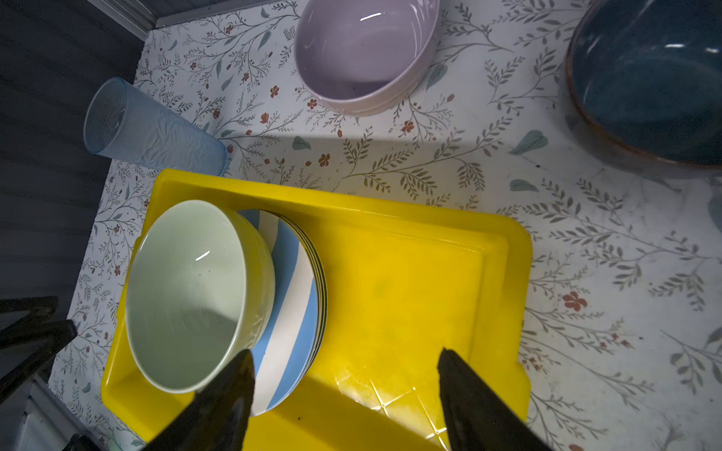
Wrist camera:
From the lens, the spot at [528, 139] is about 23.8 cm away.
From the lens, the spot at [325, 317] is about 25.5 cm away.
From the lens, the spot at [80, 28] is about 49.8 cm away.
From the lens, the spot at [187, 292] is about 28.5 cm away.
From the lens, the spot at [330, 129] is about 32.7 cm away.
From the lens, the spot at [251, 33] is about 41.5 cm away.
